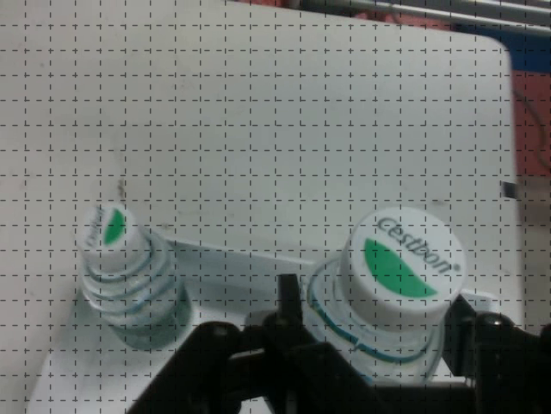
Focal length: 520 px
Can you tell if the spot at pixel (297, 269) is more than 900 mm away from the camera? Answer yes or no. No
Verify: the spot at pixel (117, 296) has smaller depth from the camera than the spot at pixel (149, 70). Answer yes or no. Yes
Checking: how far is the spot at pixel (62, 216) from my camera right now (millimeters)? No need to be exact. 486 mm
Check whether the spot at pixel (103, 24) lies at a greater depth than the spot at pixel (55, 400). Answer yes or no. Yes
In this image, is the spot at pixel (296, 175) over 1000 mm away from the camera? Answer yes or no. No
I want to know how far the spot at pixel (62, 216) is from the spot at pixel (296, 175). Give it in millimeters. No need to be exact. 224 mm
